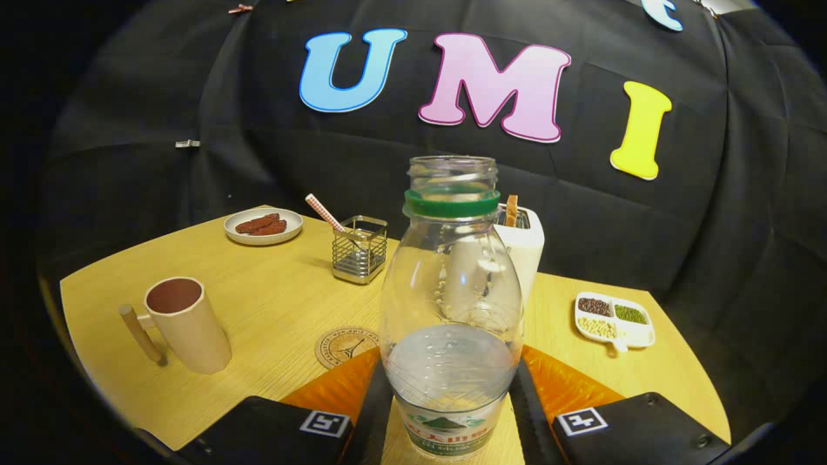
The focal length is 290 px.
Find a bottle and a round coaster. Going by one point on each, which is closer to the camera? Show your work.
Bottle: pixel (451, 332), depth ~ 9.2 cm
Round coaster: pixel (346, 340), depth ~ 32.0 cm
Depths: 9.2 < 32.0
Closer to the camera: bottle
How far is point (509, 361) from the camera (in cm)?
10.1
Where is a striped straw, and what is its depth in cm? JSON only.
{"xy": [312, 204], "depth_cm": 42.4}
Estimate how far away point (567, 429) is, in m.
0.060
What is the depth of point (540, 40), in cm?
55.3
